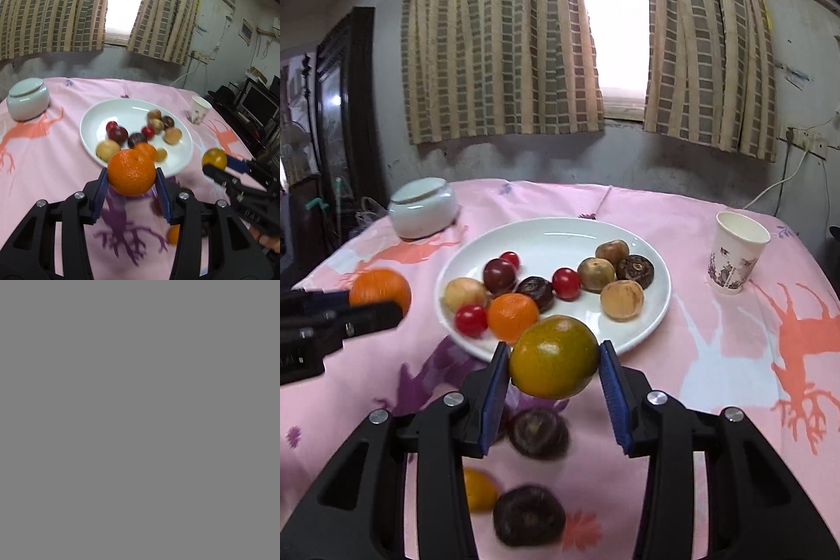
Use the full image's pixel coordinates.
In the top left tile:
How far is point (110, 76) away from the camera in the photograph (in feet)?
3.022

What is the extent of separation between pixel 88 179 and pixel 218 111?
48.67 inches

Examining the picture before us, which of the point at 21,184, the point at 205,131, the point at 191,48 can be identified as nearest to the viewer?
the point at 21,184

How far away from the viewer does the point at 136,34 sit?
2.096 feet

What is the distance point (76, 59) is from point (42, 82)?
0.666 metres

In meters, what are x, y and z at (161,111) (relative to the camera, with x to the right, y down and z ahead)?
(0.062, -0.080, 0.369)

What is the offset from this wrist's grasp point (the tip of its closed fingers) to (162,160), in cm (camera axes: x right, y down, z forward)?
(5.5, 0.9, 12.6)

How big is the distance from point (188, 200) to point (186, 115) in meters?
0.380

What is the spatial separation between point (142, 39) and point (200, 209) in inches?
36.96

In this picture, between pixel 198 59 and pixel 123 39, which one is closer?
pixel 123 39

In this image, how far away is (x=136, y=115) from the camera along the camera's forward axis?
0.359 m

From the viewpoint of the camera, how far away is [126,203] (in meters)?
0.191

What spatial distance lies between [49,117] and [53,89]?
15.9 centimetres

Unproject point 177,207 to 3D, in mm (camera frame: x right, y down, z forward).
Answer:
(24, 42, 73)

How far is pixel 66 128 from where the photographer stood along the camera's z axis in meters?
0.265

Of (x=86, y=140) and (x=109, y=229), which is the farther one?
(x=86, y=140)

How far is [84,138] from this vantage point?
0.231m

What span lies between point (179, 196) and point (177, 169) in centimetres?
15.2

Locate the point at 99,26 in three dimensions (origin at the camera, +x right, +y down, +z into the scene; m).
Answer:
(-0.246, -0.725, 0.584)

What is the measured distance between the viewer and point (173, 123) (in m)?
0.343

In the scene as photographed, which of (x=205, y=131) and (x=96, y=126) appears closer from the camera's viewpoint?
(x=96, y=126)

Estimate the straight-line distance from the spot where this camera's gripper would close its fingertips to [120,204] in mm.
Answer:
91

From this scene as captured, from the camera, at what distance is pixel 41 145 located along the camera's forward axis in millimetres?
215

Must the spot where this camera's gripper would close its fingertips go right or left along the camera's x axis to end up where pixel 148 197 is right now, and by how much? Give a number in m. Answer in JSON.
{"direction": "right", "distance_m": 0.024}

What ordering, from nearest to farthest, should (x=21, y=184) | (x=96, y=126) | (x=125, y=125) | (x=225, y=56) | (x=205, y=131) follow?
1. (x=21, y=184)
2. (x=96, y=126)
3. (x=125, y=125)
4. (x=205, y=131)
5. (x=225, y=56)

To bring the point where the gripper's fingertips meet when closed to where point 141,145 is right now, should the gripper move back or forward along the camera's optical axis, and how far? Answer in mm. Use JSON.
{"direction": "forward", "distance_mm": 99}

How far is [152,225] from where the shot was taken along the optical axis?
17.2cm
